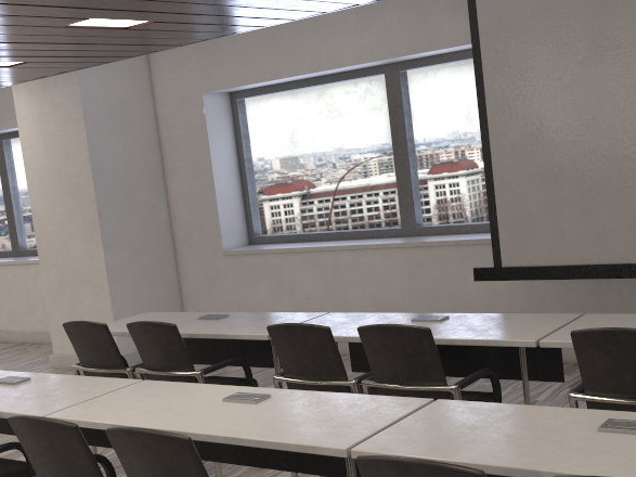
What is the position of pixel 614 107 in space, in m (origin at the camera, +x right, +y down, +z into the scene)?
(1.79, -0.78, 5.85)

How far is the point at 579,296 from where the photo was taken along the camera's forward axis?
268 inches

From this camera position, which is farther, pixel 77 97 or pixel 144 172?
pixel 144 172

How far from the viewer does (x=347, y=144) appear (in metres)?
8.27

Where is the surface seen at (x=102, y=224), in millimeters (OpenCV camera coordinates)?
(-1883, -118, 8360)

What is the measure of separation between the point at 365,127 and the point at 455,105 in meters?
0.86

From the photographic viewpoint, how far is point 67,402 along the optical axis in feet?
13.5

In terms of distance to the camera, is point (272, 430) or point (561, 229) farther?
point (561, 229)

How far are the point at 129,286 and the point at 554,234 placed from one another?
403cm

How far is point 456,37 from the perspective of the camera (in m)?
7.08

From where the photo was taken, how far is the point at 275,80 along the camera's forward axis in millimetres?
8165

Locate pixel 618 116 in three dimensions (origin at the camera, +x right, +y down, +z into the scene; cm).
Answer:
(181, -73, 584)

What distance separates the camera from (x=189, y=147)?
28.8ft

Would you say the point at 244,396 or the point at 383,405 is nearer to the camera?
the point at 383,405

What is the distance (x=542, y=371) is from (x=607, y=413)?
1771 millimetres

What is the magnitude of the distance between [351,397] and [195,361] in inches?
109

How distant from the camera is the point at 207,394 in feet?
13.0

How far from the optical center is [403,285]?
7649 mm

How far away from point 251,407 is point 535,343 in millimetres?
1346

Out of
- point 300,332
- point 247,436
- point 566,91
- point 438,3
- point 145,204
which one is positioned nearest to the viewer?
point 247,436

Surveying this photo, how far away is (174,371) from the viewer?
5136mm

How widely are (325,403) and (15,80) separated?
4215 mm

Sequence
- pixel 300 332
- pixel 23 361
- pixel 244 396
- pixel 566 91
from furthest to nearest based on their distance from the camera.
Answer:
pixel 23 361, pixel 566 91, pixel 300 332, pixel 244 396
